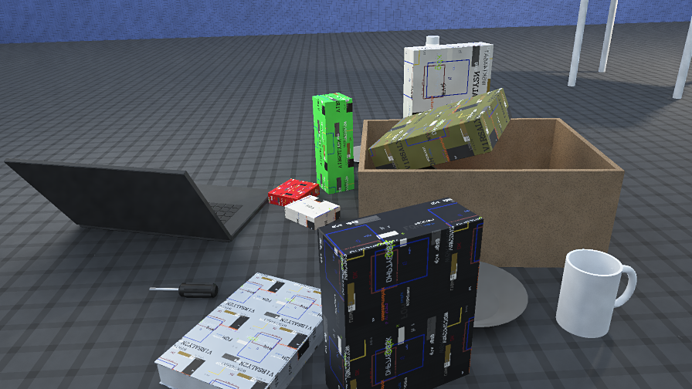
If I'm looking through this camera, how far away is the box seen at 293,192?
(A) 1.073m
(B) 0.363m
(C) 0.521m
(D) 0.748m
A
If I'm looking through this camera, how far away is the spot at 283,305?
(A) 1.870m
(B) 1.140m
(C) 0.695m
C
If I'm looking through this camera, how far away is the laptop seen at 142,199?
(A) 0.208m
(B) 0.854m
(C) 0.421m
B
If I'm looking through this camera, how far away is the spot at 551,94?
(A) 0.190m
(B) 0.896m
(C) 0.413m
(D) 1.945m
D
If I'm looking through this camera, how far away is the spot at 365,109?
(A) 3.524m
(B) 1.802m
B
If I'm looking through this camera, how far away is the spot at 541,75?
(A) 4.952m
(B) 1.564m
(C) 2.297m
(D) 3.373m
C
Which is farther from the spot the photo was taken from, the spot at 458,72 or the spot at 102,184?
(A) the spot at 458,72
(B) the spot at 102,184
A
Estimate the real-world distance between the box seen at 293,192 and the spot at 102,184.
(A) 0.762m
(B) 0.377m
B
